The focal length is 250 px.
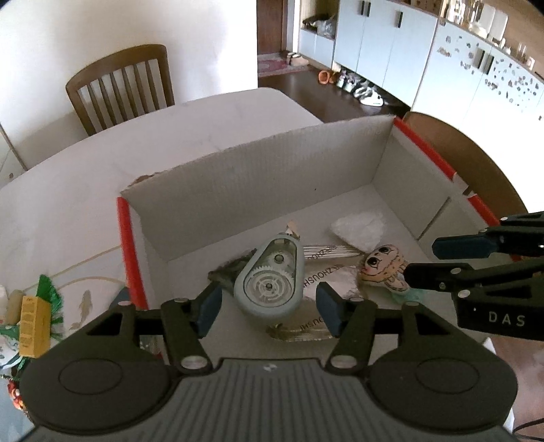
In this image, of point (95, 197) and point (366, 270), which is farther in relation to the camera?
point (95, 197)

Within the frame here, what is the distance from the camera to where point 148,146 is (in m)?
0.37

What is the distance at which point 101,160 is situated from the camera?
35.7cm

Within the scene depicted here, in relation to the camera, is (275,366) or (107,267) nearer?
(275,366)

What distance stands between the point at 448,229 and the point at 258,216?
0.20 metres

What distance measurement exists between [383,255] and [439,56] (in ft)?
5.97

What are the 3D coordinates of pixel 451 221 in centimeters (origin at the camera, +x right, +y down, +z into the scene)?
(18.4, -0.5, 21.1)

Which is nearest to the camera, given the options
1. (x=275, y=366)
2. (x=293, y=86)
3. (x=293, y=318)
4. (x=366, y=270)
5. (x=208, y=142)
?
(x=275, y=366)

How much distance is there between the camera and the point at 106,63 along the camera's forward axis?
71.3 centimetres

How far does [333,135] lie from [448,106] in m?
1.77

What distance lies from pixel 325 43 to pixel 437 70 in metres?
1.28

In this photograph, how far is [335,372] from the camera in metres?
0.06

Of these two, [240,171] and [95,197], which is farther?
[95,197]

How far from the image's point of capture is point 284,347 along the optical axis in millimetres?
210

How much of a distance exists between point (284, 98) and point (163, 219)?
372mm

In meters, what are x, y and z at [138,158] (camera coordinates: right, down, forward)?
(-0.207, -0.108, 0.356)

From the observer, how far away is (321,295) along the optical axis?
12.3cm

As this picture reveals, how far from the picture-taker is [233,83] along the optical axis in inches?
44.94

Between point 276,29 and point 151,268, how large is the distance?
3.12 m

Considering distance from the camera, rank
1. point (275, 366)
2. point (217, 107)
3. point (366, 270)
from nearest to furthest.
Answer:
1. point (275, 366)
2. point (366, 270)
3. point (217, 107)

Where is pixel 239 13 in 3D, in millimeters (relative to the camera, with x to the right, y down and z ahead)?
(-135, -964, 843)

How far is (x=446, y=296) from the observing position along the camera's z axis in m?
0.23

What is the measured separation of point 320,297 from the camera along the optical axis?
4.88 inches
